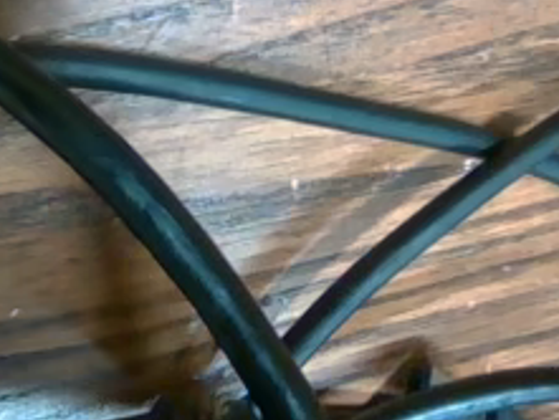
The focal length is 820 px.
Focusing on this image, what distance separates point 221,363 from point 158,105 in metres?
0.037

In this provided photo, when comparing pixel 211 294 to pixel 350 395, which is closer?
pixel 211 294

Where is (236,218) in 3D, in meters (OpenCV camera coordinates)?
(-0.005, 0.001, 0.097)

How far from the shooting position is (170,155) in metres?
0.090

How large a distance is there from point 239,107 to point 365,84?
0.054 ft

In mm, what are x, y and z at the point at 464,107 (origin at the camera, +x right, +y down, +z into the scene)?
(23, -13, 104)

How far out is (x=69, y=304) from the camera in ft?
0.307

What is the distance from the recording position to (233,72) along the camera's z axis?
0.291 feet

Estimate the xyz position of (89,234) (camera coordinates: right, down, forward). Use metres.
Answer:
(-0.021, 0.003, 0.091)

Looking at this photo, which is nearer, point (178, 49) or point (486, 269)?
point (178, 49)

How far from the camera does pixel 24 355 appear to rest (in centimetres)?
9.4

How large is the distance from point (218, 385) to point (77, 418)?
18 millimetres

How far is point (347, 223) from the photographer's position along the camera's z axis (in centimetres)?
10.4

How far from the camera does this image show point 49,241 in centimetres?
8.9

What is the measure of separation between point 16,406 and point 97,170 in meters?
0.035

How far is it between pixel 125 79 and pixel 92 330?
31mm

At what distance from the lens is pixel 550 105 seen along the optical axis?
109mm

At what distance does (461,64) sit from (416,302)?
1.32 inches

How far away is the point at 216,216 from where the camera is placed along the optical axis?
0.096 metres

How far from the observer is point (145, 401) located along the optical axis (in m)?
0.104

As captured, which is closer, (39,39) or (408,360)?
(39,39)
